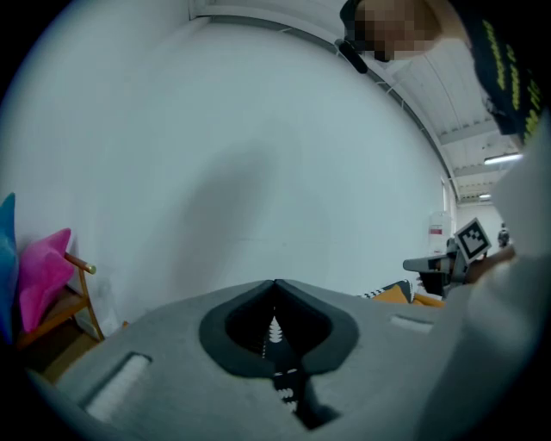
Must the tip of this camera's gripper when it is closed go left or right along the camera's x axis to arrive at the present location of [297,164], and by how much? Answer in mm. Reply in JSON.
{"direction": "right", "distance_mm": 78}

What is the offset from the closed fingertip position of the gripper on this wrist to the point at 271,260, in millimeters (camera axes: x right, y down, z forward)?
(-25, 101, 357)

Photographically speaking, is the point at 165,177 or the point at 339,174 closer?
the point at 165,177

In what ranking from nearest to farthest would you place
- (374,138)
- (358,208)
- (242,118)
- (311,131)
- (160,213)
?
1. (160,213)
2. (242,118)
3. (311,131)
4. (358,208)
5. (374,138)

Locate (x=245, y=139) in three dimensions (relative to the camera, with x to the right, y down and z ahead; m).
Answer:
(-0.114, -0.298, 0.440)

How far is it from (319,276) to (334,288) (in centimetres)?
11.8

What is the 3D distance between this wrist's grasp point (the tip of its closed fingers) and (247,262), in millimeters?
365

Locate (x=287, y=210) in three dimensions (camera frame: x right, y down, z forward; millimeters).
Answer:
(44, -31, 485)

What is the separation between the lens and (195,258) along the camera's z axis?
1.291 ft

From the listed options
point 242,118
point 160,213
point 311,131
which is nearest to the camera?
point 160,213

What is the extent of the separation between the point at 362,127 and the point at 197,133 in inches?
36.03

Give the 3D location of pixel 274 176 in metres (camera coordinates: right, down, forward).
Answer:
(-0.007, -0.160, 0.471)

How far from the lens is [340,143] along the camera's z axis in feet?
1.861

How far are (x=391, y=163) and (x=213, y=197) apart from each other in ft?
3.682

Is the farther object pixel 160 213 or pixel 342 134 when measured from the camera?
pixel 342 134

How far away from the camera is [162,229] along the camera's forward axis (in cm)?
36.1

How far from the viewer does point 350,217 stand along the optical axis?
0.574 m

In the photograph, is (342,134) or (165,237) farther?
(342,134)

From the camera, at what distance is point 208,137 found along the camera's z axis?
40.1cm

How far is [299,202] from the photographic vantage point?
1.635ft

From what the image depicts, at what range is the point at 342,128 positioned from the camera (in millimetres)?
576

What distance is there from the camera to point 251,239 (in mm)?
448

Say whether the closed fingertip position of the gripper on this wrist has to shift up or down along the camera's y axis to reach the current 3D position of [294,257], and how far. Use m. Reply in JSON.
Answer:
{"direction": "down", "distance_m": 0.096}

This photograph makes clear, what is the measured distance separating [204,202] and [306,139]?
48.4 centimetres

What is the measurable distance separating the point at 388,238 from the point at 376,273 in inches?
9.33

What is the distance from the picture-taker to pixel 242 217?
43.9 cm

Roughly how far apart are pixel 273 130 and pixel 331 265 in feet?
2.079
